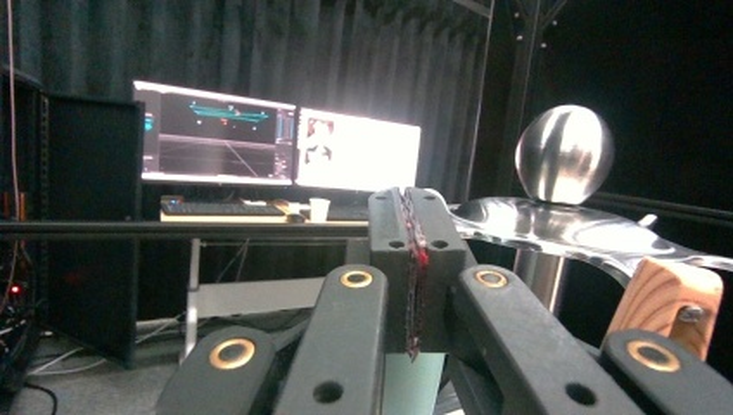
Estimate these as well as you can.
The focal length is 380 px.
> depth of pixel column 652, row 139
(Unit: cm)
114.7 centimetres, roughly.
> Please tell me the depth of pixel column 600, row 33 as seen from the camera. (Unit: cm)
About 127.9 centimetres.
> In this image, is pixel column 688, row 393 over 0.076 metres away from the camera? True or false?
false
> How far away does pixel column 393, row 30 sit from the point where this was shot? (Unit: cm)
217.7 centimetres or so.
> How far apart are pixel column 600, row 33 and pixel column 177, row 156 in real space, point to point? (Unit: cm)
roughly 157.4 centimetres
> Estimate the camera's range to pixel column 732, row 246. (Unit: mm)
Somewhere near 972 millimetres.
